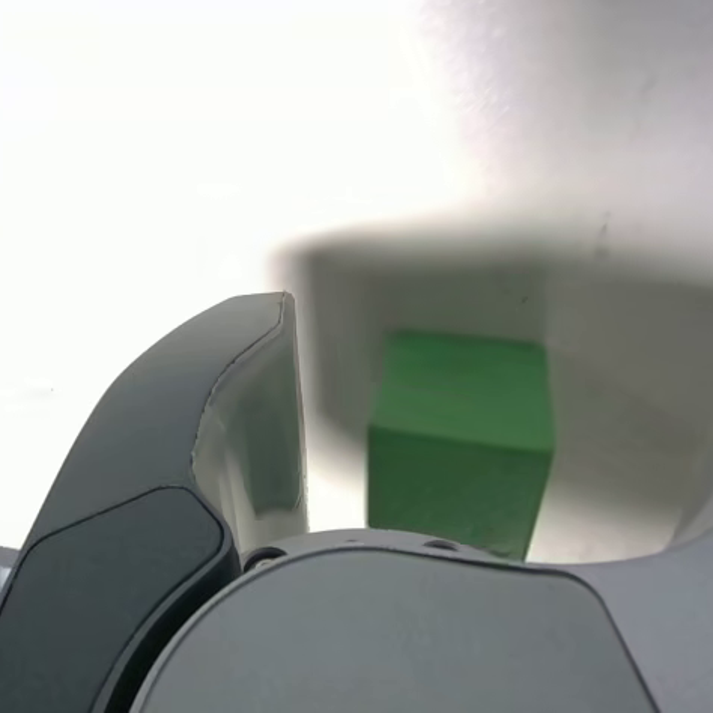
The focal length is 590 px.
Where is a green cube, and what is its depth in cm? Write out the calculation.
Location: (462, 438)
Endpoints: (372, 420), (550, 456)
Span in the image = sqrt((550 - 372)**2 + (456 - 420)**2) = 182 px
True span ~ 3.8 cm
Distance from the camera = focal length * true span / span in the image = 590 * 3.8 / 182 = 12.3 cm
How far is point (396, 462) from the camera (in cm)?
13.6
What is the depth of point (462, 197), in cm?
13.5
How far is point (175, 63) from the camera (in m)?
0.135
